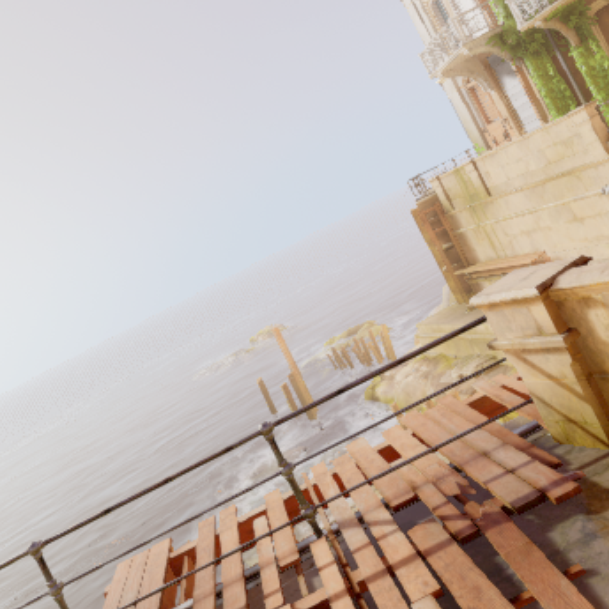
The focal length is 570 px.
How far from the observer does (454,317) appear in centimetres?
2545

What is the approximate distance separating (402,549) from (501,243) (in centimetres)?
2017

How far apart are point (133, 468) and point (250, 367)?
19866 mm

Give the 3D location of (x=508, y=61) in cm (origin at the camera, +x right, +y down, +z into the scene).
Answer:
(785, -968, 2323)

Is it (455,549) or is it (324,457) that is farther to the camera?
(324,457)

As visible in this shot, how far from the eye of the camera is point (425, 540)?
3.84m

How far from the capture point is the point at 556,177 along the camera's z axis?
61.2 feet

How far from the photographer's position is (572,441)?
437cm

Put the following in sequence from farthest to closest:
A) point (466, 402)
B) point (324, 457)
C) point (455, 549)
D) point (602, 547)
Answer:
1. point (324, 457)
2. point (466, 402)
3. point (455, 549)
4. point (602, 547)

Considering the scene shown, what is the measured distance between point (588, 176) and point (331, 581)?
55.4 feet

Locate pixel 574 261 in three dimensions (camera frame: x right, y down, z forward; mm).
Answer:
(1763, -309, 4097)

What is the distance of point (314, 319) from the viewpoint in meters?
70.8

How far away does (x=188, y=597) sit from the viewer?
4.71 meters

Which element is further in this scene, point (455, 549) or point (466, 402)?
point (466, 402)

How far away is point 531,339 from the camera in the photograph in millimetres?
4147

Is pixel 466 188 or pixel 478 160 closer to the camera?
pixel 478 160

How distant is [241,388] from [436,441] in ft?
157

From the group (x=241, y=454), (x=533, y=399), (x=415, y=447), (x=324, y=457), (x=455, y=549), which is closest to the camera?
(x=455, y=549)

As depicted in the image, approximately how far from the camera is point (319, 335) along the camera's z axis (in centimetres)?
5890

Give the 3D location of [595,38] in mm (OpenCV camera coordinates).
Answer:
(9861, -9303, 20786)

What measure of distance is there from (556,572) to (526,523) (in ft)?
1.90

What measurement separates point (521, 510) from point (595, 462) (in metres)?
0.69

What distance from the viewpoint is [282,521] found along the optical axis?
4.93 m
